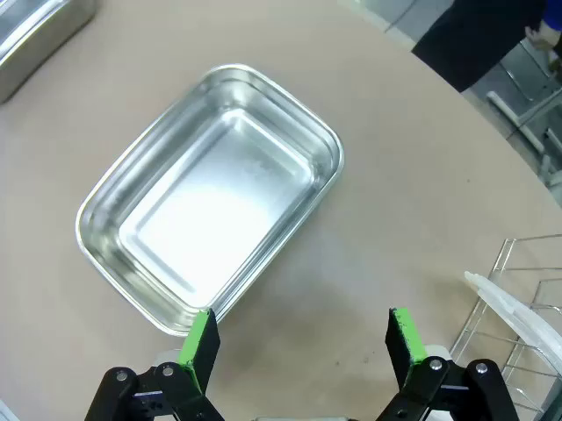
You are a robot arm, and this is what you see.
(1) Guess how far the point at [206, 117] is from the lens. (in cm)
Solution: 26.4 cm
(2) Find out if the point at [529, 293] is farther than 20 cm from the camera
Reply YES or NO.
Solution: YES
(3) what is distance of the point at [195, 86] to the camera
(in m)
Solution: 0.220 m
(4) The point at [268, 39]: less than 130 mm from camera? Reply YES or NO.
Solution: NO
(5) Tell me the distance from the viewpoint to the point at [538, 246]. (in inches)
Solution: 11.5 in
